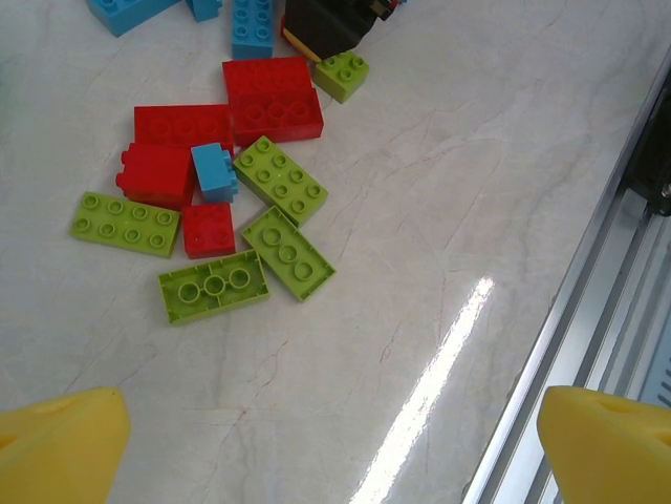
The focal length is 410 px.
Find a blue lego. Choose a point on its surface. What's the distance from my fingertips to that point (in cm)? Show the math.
Where the fingertips would meet: at (333, 409), depth: about 9.3 cm
Blue lego: at (253, 15), depth: about 32.0 cm
Forward = object depth - fingertip depth = 32.0 - 9.3 = 22.7 cm
Right of the fingertips: about -6.1 cm
Down from the fingertips: about -22.2 cm
Distance = sqrt(forward^2 + right^2 + down^2) = sqrt(22.7^2 + (-6.1)^2 + (-22.2)^2) = 32.3 cm
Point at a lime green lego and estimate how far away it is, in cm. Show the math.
Position in the image: (112, 221)
Edges: (76, 213), (175, 234)
Size in the image = sqrt((175 - 76)^2 + (234 - 213)^2) = 101 px
Real size: about 6.4 cm
Depth = focal length * real size / size in the image = 410 * 6.4 / 101 = 26.0 cm
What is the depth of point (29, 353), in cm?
24.9
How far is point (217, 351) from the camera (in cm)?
26.7
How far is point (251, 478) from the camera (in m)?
0.251
